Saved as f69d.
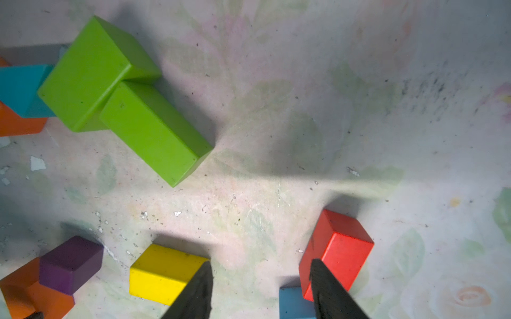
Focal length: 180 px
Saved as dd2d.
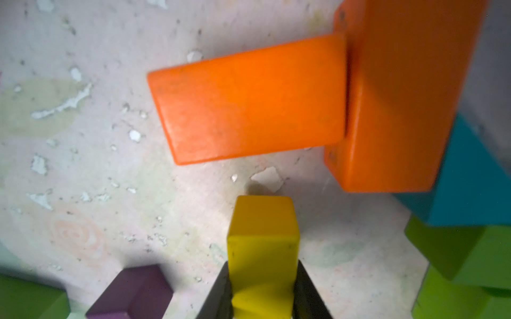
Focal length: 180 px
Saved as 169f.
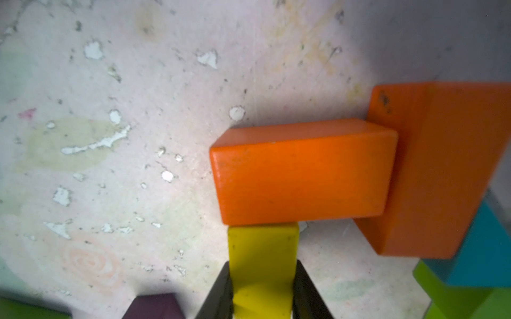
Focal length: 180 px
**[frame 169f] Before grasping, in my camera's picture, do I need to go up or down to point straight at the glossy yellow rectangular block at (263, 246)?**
up

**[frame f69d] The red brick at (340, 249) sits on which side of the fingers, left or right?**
right

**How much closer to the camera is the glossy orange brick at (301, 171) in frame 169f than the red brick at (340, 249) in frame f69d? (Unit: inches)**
2.5 inches

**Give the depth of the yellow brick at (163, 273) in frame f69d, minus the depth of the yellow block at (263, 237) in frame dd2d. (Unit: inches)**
3.2 inches

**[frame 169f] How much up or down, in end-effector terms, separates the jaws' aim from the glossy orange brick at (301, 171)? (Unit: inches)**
2.3 inches up

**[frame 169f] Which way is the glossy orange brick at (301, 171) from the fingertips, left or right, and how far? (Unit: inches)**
0.6 inches to the right

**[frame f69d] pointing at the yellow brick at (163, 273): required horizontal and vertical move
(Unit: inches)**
3.0 inches to the left, then 2.1 inches down

